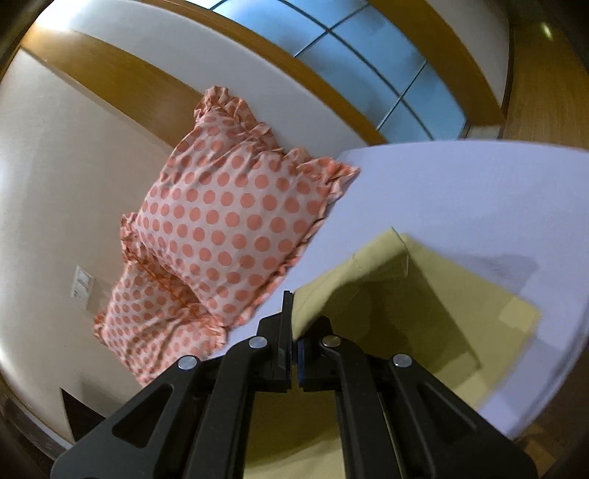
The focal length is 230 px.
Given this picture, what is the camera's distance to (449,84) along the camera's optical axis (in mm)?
920

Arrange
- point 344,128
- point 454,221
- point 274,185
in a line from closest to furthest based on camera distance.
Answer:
point 454,221 < point 274,185 < point 344,128

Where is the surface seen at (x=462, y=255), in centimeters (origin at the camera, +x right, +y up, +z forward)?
(14.0, -1.3, 15.1)

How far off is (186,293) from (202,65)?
658 mm

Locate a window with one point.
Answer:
[368, 59]

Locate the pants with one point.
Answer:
[423, 317]

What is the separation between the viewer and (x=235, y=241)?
40.3cm

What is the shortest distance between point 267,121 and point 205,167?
0.228 metres

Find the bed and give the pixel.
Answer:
(479, 192)

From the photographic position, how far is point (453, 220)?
0.177 metres

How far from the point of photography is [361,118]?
0.601m

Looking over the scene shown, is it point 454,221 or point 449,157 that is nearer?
point 454,221

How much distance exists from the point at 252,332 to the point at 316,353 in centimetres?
34.5

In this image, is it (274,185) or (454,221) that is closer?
(454,221)

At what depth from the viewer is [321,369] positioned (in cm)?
6.9

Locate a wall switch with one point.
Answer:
(83, 286)

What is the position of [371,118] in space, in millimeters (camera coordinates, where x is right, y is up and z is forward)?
(365, 568, 917)

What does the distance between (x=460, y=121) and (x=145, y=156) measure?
1667 millimetres

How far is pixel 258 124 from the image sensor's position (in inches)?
20.36

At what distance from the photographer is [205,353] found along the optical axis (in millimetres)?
481

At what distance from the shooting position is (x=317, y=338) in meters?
0.086
